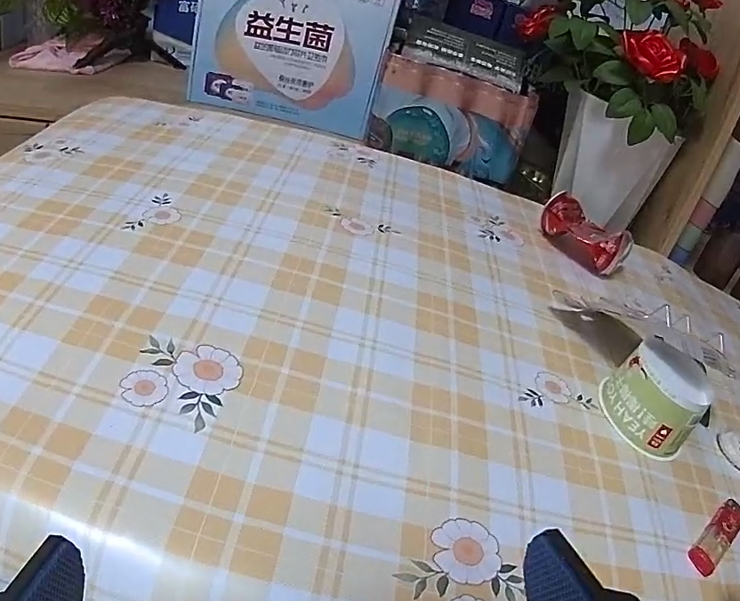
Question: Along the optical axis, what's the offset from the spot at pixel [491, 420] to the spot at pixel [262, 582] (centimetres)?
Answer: -12.5

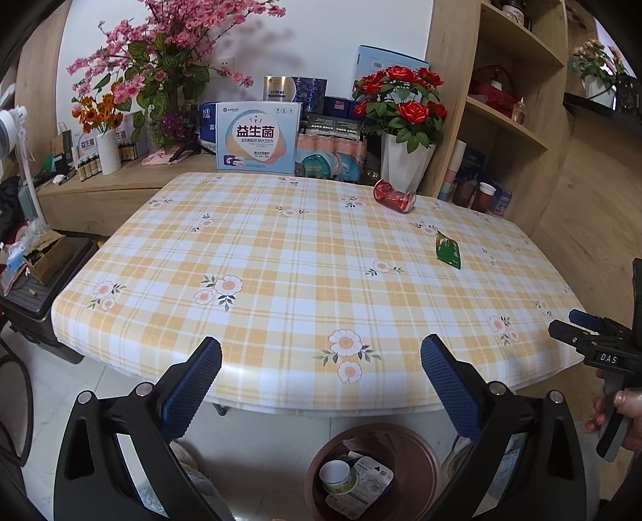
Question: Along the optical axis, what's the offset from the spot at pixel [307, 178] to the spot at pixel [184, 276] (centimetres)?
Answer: -34.4

